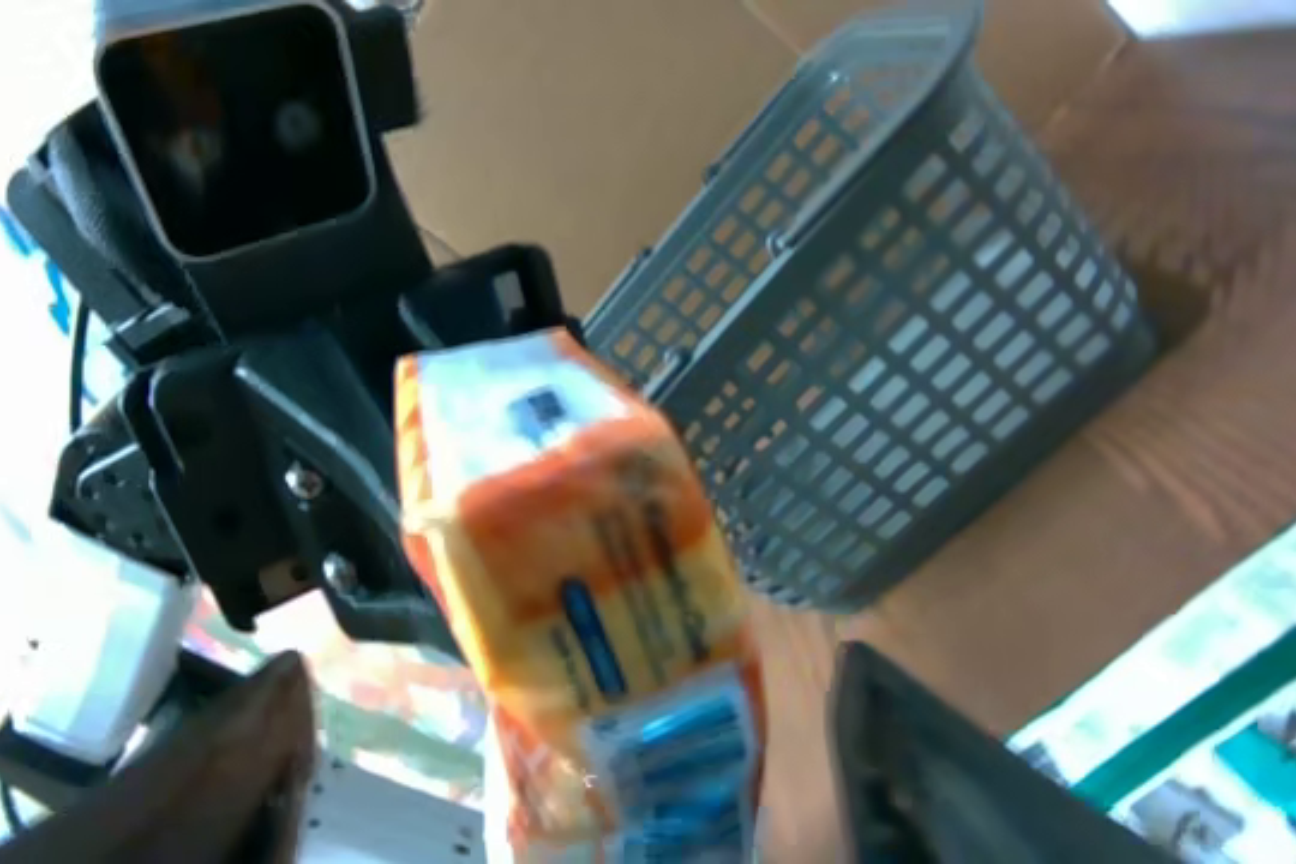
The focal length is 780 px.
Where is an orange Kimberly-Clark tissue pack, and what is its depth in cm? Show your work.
Position in the image: (570, 553)
Edges: (462, 647), (729, 553)
Size in pixels = sqrt((729 - 462)**2 + (647 - 553)**2) = 283 px
Physical size ~ 2.4 cm
Distance = focal length * physical size / size in pixels = 780 * 2.4 / 283 = 6.6 cm
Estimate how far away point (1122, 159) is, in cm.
68.9
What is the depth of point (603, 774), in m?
0.07
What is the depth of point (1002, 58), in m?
0.80
